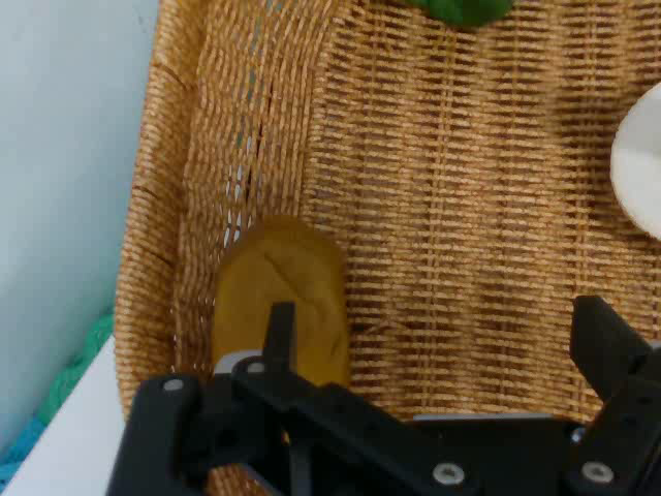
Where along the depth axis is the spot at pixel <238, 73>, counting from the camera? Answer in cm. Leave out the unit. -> 26.3
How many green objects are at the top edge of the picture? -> There is one green object at the top edge.
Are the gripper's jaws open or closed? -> Open
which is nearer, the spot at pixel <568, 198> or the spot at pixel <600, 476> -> spot at pixel <600, 476>
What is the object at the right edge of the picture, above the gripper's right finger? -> A round white object
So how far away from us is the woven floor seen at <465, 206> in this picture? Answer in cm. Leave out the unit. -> 26.4
